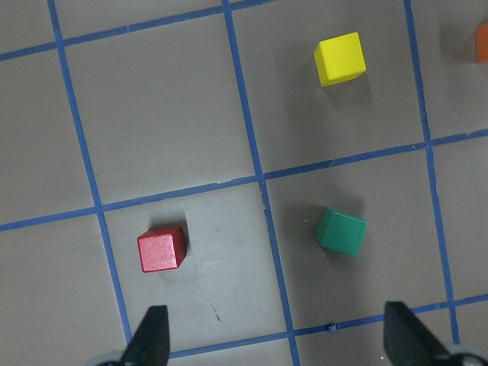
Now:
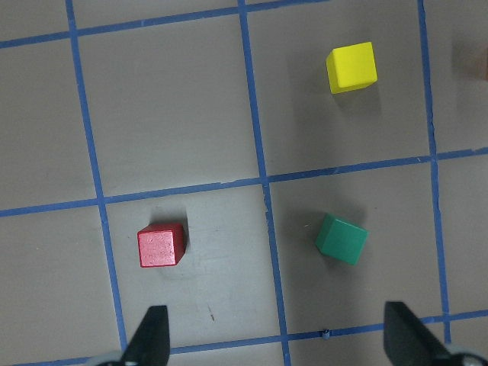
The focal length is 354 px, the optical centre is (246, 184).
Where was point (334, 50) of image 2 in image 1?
[321, 43]
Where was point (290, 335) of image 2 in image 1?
[296, 331]
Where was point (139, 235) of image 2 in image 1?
[139, 240]
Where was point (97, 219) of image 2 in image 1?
[96, 227]
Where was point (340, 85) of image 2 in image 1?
[329, 78]
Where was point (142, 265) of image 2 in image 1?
[144, 270]
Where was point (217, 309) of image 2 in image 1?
[222, 309]
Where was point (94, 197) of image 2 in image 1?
[92, 205]
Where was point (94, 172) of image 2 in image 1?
[91, 181]
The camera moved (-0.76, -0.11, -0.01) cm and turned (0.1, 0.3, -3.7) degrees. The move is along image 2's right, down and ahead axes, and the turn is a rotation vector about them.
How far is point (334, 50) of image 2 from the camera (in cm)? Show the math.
Match in image 1: (321, 43)
Lens distortion: small
Corrected for the turn = (321, 43) rotated by (-0.1, -0.3, 3.7) degrees = (328, 49)
Shift in x = 328 - 334 = -6 px, too small to triangulate
Estimated depth ~ 44.3 cm
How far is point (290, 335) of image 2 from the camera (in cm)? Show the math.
Match in image 1: (296, 331)
Lens distortion: small
Corrected for the turn = (296, 331) rotated by (-0.1, -0.3, 3.7) degrees = (285, 334)
Shift in x = 285 - 290 = -5 px, too small to triangulate
Estimated depth ~ 52.6 cm
